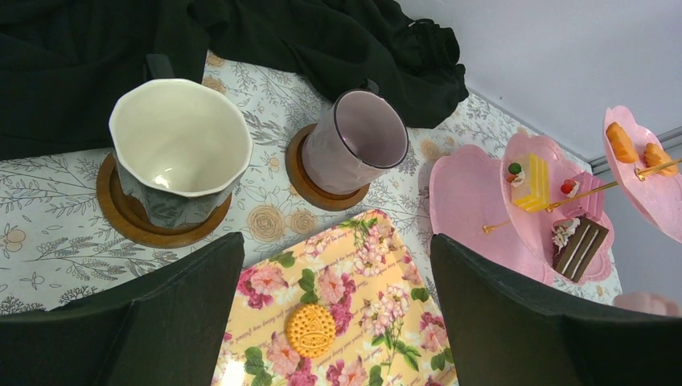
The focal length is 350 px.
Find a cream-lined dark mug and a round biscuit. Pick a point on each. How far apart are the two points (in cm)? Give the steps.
Cream-lined dark mug: pixel (179, 148), depth: about 29.1 cm
Round biscuit: pixel (310, 330), depth: about 32.0 cm
Gap in the image plane: about 19.7 cm
Depth gap = 32.0 - 29.1 = 2.9 cm
Total distance = sqrt(gap in the image plane^2 + depth gap^2) = sqrt(19.7^2 + 2.9^2) = 19.9 cm
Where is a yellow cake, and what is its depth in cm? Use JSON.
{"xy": [531, 181], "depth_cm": 39.8}
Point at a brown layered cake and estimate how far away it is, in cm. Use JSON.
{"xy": [579, 245], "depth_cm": 38.5}
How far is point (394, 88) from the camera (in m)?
0.44
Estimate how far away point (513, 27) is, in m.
0.56
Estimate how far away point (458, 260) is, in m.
0.12
